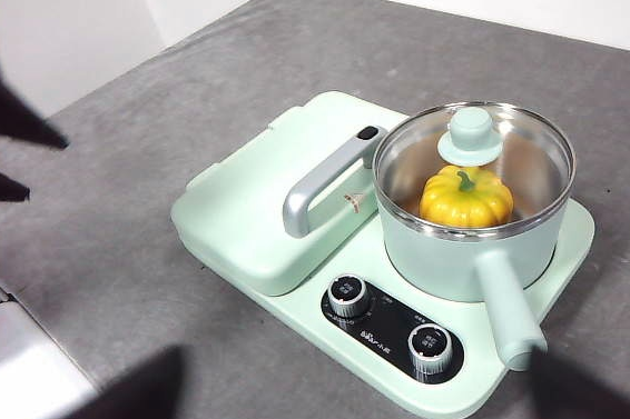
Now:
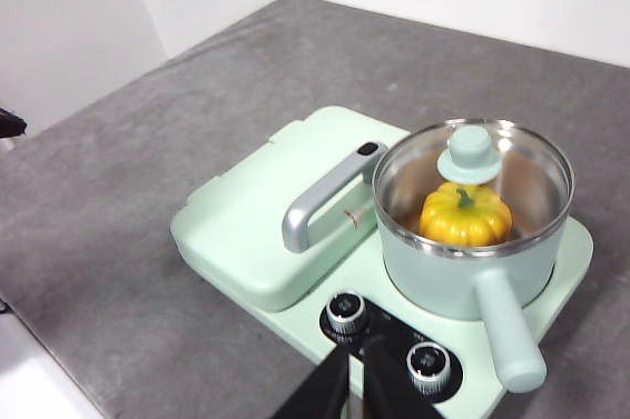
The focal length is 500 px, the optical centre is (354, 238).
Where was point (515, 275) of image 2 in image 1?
[516, 256]
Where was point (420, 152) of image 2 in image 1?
[420, 135]
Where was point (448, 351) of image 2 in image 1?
[449, 332]
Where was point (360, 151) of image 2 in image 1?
[359, 135]
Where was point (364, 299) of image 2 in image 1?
[365, 282]
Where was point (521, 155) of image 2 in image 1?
[522, 137]
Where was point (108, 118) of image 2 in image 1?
[107, 107]
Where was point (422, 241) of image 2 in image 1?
[423, 224]
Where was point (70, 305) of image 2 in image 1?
[72, 292]
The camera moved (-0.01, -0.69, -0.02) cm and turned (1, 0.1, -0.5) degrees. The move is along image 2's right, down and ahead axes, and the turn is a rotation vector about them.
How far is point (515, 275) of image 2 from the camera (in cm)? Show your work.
Match in image 1: (516, 256)
Lens distortion: small
Without the rotation = (516, 256) rotated by (-1, -0.1, 0.5) degrees = (515, 266)
Shift in y = 266 - 275 = -9 px, too small to triangulate
Estimated depth ≈ 38.2 cm
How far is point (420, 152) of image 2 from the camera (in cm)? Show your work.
Match in image 1: (420, 135)
Lens distortion: small
Without the rotation = (420, 135) rotated by (-1, -0.1, 0.5) degrees = (420, 145)
Shift in y = 145 - 152 = -7 px, too small to triangulate
Estimated depth ≈ 44.8 cm
